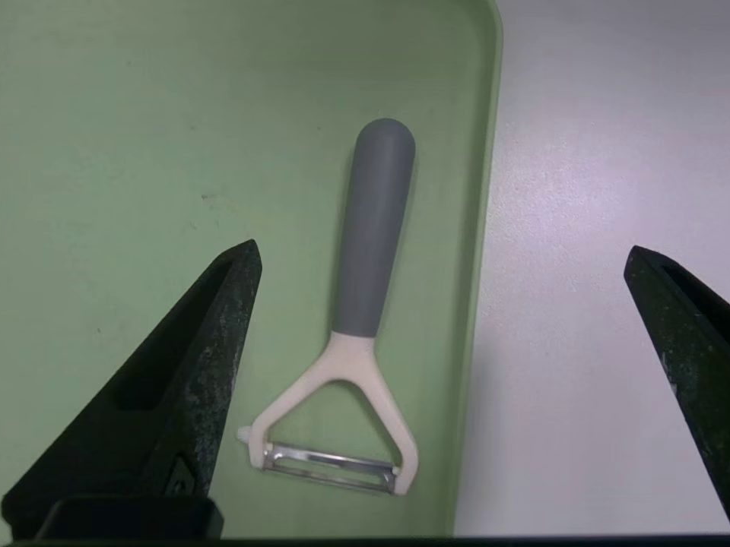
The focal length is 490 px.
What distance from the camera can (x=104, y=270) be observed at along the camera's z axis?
8.42 inches

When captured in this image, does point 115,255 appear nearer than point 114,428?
No

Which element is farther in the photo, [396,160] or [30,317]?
[30,317]

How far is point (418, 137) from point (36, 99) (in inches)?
6.52

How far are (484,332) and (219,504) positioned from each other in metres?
0.128

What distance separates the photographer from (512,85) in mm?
209

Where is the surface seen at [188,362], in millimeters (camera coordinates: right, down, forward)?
(-30, 15, 85)

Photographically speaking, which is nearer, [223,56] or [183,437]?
[183,437]

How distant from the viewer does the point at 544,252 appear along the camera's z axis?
0.202 metres

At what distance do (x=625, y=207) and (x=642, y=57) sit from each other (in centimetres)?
6.9

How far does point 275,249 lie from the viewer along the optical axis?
0.209 meters

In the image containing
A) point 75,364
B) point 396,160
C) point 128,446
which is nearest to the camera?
point 128,446

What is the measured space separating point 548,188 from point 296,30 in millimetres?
130

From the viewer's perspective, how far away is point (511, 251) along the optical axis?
0.203 metres

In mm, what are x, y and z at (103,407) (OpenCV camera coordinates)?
(-39, 20, 77)

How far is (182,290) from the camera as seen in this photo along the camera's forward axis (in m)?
0.210

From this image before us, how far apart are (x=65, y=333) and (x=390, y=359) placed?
13.5cm

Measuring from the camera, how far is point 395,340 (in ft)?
0.660

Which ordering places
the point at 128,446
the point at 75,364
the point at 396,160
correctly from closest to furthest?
the point at 128,446
the point at 396,160
the point at 75,364

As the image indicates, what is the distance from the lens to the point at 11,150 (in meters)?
0.222

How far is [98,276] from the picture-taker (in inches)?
8.42

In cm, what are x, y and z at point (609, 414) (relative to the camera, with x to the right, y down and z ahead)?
(10.1, 5.8, 19.4)

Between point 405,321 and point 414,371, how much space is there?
21 millimetres
